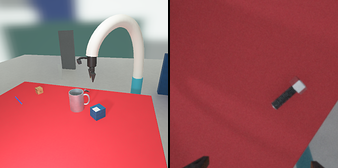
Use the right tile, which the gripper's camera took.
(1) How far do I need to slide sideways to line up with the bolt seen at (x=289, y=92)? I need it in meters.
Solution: 0.028 meters to the right.
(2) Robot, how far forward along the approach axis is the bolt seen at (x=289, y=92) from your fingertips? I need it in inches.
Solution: Approximately 3.6 inches.
